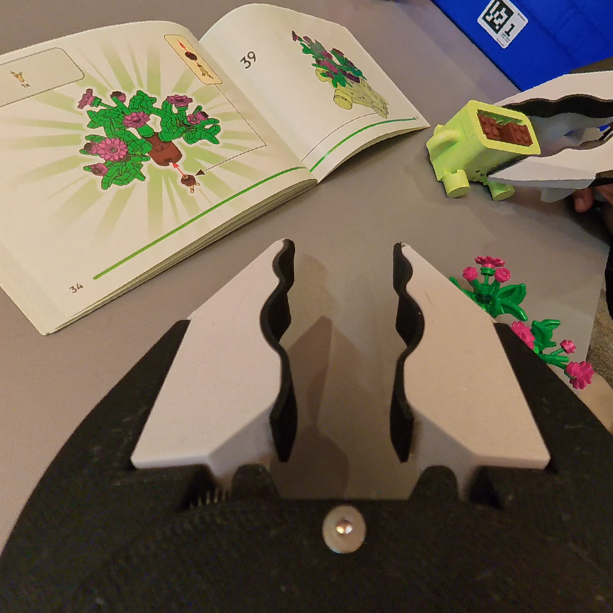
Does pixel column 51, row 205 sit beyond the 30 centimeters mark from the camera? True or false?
false
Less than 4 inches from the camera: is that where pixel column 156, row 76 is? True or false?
false
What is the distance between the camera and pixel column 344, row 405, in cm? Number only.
16.1
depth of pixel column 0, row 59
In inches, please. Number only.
6.0
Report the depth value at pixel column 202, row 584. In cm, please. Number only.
4.9
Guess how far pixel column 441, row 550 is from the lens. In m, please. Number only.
0.049
